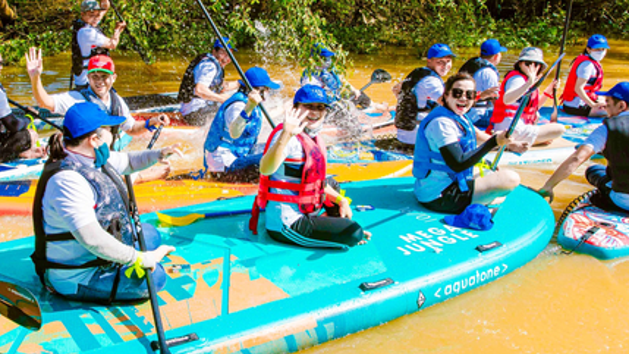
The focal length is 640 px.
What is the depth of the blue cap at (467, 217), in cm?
428.9
